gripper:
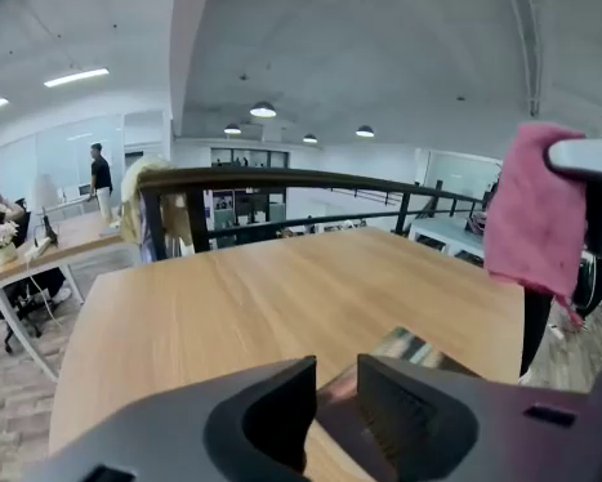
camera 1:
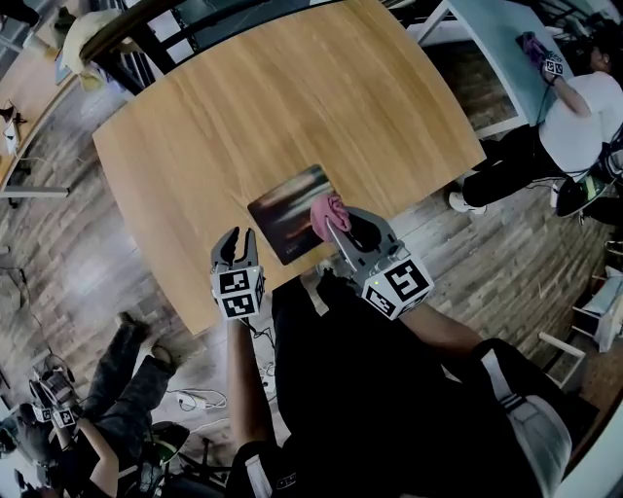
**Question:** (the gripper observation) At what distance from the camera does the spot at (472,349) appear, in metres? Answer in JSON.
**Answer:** {"answer_m": 0.239}

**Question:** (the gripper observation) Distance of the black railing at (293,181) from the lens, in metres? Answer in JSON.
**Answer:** {"answer_m": 0.819}

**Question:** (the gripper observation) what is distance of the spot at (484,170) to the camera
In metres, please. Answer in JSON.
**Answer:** {"answer_m": 3.444}

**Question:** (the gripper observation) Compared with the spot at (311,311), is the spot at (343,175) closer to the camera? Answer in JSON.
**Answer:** {"answer": false}

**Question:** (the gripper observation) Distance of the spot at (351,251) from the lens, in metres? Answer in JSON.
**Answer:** {"answer_m": 0.661}

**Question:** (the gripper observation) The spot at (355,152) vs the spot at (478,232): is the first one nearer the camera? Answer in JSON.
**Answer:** {"answer": false}

